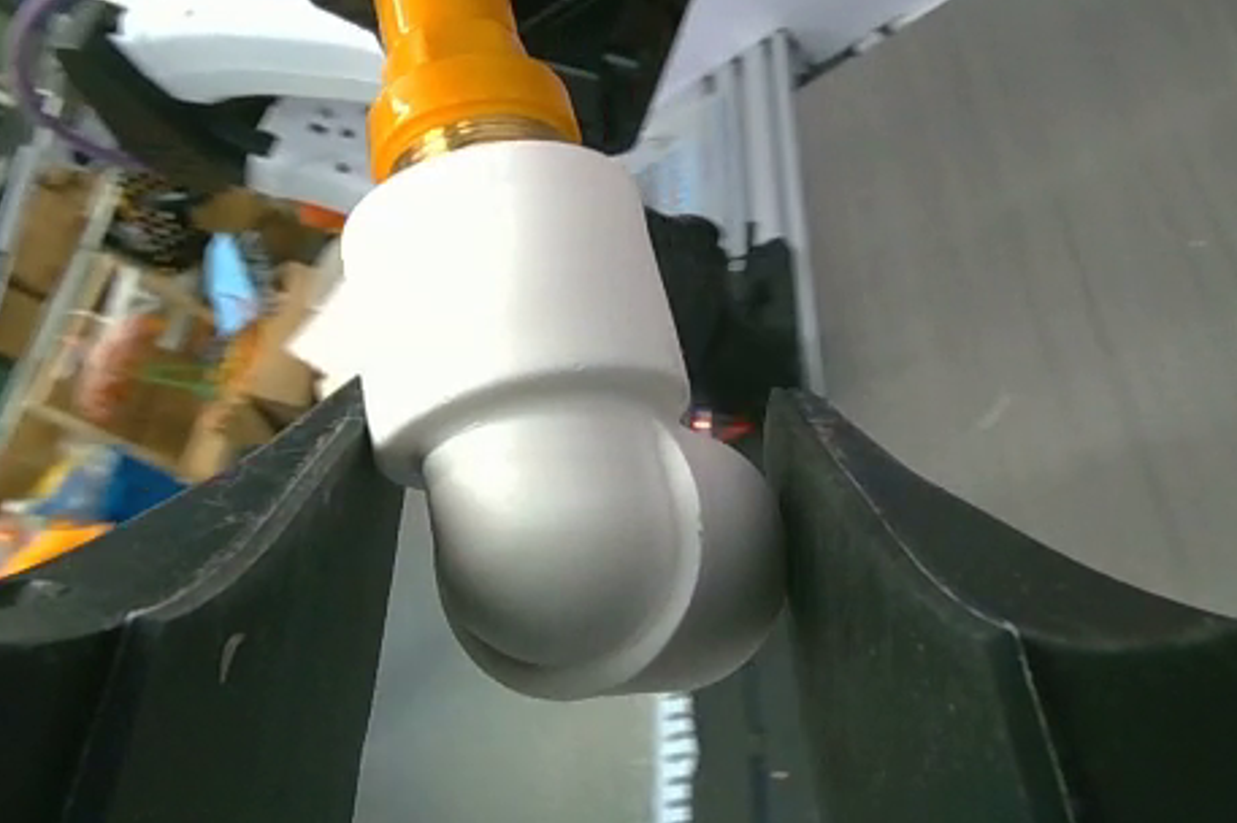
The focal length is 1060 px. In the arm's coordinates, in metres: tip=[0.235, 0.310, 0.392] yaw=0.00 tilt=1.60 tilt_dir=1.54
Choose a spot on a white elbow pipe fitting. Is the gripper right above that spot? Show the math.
White elbow pipe fitting: pixel (607, 540)
Where the gripper would land: (587, 397)
Error right in the picture ≈ 0.016 m
Error up in the picture ≈ -0.033 m
Picture right, in the arm's axes = (cos(yaw), sin(yaw)) = (cos(0.00), sin(0.00)) = (1.000, 0.000)
Picture up, in the arm's axes = (-sin(yaw), cos(yaw)) = (0.000, 1.000)
Move = error right * picture right + error up * picture up = 0.016 * (1.000, 0.000) + (-0.033) * (0.000, 1.000) = (0.016, -0.033) m
Goal = tip + move = (0.235, 0.310) + (0.016, -0.033) = (0.251, 0.277) m
Distance to move = sqrt(0.016^2 + (-0.033)^2) = 0.037 m
Lined up (within 0.02 m)? 0.037 >= 0.02, so no
